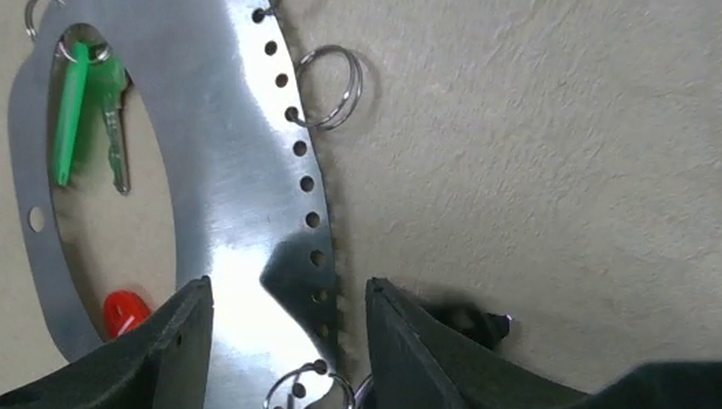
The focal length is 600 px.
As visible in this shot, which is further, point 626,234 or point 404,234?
point 404,234

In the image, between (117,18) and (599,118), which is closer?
(599,118)

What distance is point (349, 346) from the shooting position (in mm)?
163

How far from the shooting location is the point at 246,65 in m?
0.16

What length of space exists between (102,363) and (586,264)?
101mm

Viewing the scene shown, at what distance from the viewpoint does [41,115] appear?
0.20m

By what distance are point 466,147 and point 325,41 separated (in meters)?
0.05

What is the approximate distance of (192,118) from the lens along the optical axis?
0.17 metres

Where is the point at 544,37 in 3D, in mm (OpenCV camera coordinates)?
(40, -37, 136)

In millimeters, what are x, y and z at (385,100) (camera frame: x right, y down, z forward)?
(6, -26, 152)

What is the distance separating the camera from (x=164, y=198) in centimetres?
18.6

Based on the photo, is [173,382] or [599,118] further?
[599,118]

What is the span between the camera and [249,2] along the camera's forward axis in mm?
161

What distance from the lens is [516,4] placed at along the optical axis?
0.450 feet

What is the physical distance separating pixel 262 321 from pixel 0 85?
145mm

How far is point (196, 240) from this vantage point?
0.575 ft

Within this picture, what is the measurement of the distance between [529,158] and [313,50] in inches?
2.47

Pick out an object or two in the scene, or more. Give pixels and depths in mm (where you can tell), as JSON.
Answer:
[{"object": "keyring", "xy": [234, 131]}, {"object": "red tag", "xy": [125, 310], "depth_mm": 190}]
